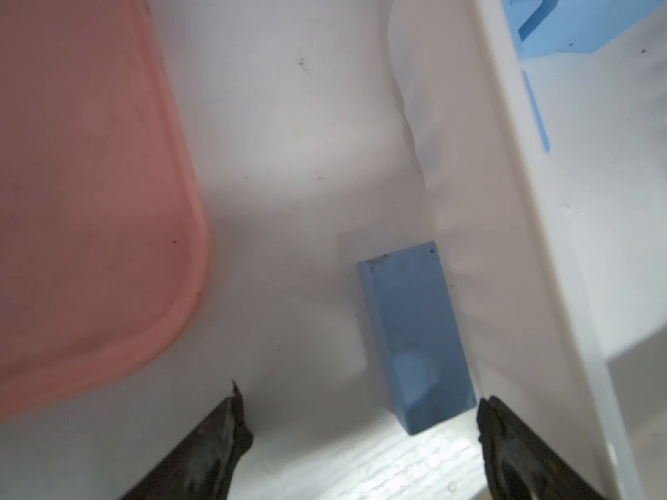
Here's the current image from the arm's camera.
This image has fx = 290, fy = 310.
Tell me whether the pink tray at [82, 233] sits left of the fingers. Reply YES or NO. YES.
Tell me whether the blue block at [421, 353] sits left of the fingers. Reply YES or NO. NO.
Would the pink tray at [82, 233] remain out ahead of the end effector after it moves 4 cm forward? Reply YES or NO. NO.
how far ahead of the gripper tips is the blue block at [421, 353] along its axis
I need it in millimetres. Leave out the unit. 15
